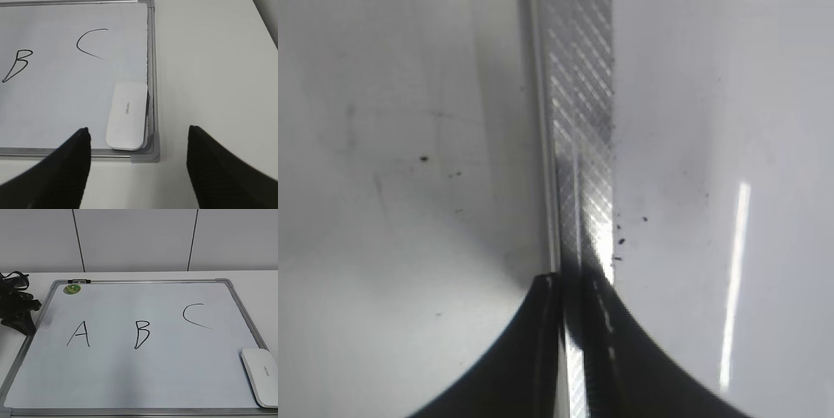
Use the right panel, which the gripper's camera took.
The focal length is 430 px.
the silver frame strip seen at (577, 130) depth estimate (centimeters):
10.0
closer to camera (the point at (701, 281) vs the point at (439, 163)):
point at (439, 163)
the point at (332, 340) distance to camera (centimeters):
11.5
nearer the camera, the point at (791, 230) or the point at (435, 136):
point at (435, 136)
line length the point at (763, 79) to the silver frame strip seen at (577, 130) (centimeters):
4.9
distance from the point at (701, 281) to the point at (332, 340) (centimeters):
10.4
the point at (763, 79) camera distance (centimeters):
10.8
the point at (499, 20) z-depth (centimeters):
9.6
